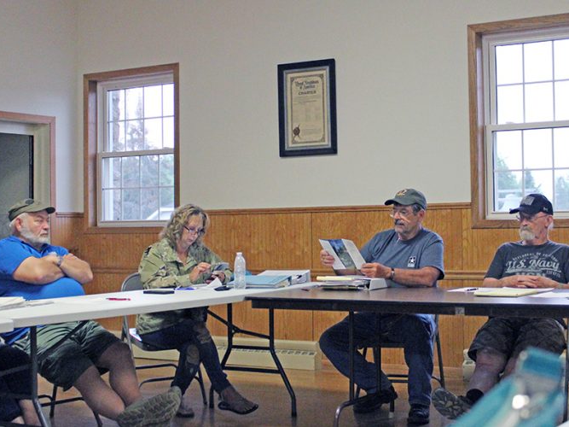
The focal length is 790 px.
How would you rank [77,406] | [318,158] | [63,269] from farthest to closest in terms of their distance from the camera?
1. [318,158]
2. [77,406]
3. [63,269]

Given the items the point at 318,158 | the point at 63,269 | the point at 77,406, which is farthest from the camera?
the point at 318,158

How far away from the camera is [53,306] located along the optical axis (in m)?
3.00

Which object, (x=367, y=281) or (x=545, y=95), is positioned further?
(x=545, y=95)

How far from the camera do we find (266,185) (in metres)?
5.63

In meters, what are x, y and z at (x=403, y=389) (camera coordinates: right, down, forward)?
(0.70, 1.03, 4.62)

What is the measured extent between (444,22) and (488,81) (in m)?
0.48

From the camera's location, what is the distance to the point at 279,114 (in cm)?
557

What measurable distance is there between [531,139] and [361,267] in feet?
5.47

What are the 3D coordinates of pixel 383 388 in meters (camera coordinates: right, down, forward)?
(0.49, 0.87, 3.89)

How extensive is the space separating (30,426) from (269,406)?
1.67m

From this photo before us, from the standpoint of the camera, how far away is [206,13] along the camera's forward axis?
588 cm

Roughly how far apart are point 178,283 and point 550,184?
7.91 feet

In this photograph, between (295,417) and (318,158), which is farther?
(318,158)

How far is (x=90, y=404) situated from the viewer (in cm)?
315

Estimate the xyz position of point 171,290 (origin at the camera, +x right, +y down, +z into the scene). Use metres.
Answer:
(-0.53, 0.36, 3.69)

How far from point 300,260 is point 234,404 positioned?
182 centimetres

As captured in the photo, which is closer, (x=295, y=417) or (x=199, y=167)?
(x=295, y=417)

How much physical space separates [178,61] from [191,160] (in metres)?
0.76

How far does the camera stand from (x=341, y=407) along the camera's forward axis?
342 centimetres

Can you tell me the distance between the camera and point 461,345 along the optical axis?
4.98 meters

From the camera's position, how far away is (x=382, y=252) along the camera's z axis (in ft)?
13.9

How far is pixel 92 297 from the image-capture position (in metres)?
3.42
